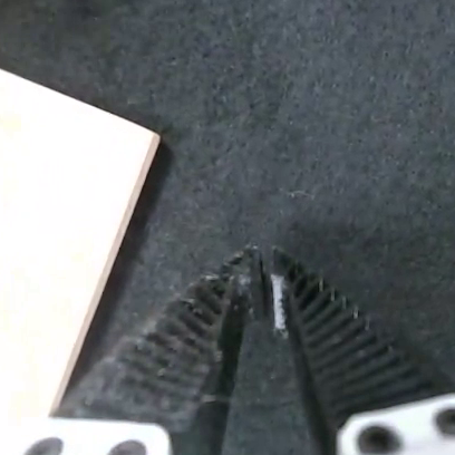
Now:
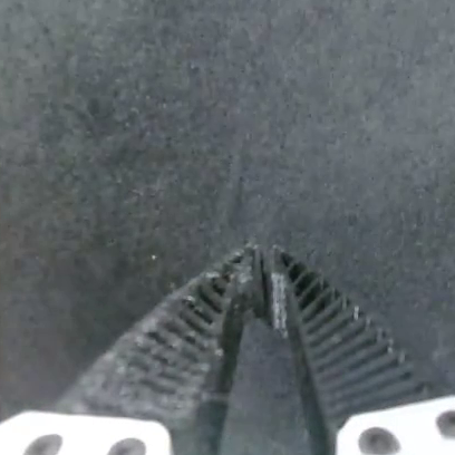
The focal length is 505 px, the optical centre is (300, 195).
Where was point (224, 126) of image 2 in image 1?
[383, 146]
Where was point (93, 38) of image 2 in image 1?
[281, 29]
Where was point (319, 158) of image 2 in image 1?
out of view
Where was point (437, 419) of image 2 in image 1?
on the gripper
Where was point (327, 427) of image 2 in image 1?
on the gripper
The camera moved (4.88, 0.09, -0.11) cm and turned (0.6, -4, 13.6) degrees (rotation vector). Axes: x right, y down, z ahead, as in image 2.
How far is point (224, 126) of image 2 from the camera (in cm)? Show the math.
In image 1: (383, 146)
Lens distortion: small
Without the rotation = (383, 146) rotated by (-0.6, 4, -13.6) degrees = (406, 128)
Disparity in x = 406 - 224 = 182 px
Pixels from centre = 406 - 300 = 106 px
Depth = (focal length × move right - pixels from centre × move ahead) / disparity = (505 × 4.88 - 106 × (-0.11)) / 182 = (2464.4 - (-11.66)) / 182 = 2476.06 / 182 = 13.6 cm
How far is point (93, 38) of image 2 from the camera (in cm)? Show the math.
In image 1: (281, 29)
Lens distortion: small
Without the rotation = (281, 29) rotated by (-0.6, 4, -13.6) degrees = (278, 40)
Disparity in x = 278 - 93 = 185 px
Pixels from centre = 278 - 300 = -22 px
Depth = (focal length × move right - pixels from centre × move ahead) / disparity = (505 × 4.88 - (-22) × (-0.11)) / 185 = (2464.4 - 2.42) / 185 = 2461.98 / 185 = 13.3 cm
